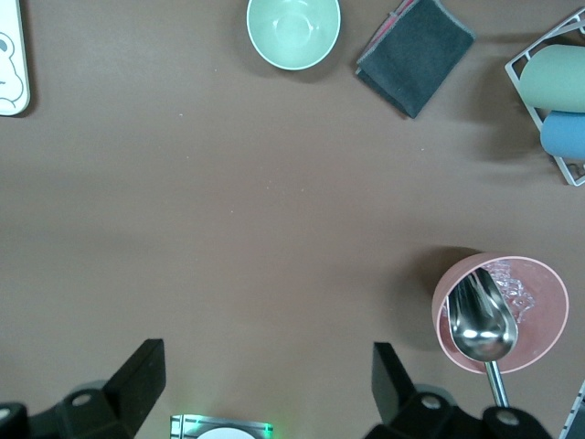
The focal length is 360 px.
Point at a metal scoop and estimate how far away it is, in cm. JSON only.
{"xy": [482, 328], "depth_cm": 54.2}
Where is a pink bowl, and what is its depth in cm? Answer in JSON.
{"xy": [547, 313], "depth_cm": 55.4}
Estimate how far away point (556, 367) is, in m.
0.656
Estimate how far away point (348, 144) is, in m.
0.544
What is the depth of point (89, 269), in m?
0.591
